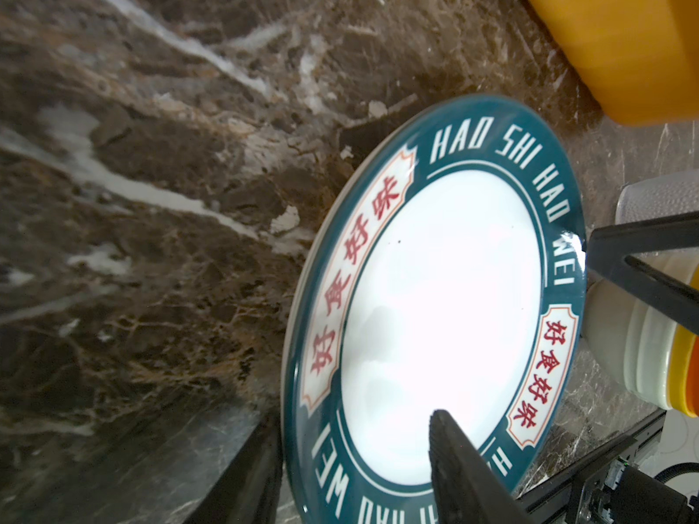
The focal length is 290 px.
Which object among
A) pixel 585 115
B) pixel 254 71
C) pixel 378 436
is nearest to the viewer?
pixel 254 71

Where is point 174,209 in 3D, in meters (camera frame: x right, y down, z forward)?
(-0.053, -0.015, 0.091)

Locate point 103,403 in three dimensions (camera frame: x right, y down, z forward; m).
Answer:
(-0.072, 0.039, 0.088)

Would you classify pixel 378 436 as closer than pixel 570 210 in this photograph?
Yes

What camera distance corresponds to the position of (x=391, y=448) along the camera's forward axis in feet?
0.447

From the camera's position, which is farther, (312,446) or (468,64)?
(468,64)

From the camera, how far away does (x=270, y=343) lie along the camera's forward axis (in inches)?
4.41

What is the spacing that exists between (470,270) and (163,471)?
0.148m

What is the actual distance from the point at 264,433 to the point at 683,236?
0.612ft

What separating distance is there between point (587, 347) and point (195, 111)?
0.361 meters

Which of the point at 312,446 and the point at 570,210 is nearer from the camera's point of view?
the point at 312,446

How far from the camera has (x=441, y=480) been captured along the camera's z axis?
3.22 inches

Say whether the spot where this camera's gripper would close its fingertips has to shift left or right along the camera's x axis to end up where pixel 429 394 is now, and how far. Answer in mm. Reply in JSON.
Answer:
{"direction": "right", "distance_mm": 40}

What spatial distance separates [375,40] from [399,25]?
0.015 meters

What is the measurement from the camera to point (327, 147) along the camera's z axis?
0.371ft

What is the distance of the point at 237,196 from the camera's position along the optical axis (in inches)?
3.90

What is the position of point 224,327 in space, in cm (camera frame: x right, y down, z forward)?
(-4.3, 2.1, 10.3)

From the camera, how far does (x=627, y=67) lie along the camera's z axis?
0.548 ft

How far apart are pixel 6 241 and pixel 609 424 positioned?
53.6cm

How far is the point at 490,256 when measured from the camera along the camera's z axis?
156 mm

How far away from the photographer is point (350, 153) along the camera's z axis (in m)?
0.119

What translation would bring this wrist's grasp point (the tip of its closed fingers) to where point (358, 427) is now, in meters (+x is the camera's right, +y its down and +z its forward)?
(0.003, 0.014, 0.029)

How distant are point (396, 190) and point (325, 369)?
0.064 m

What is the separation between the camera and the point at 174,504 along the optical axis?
0.102m

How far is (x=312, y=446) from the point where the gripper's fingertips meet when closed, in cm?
1.4

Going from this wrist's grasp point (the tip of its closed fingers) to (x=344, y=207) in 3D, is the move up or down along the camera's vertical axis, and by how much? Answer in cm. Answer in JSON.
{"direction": "up", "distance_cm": 6.6}

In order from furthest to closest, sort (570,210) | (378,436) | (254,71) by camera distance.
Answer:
(570,210), (378,436), (254,71)
